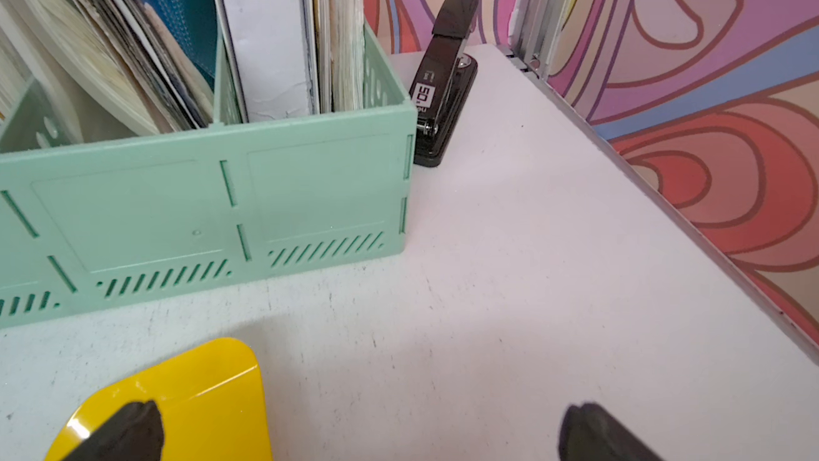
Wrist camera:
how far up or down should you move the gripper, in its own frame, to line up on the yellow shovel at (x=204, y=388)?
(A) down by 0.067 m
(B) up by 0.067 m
(A) down by 0.067 m
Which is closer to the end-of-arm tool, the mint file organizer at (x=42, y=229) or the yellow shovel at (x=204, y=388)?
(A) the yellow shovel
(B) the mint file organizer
(A) the yellow shovel
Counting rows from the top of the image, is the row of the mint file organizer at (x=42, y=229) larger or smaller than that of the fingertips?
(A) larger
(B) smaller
(B) smaller
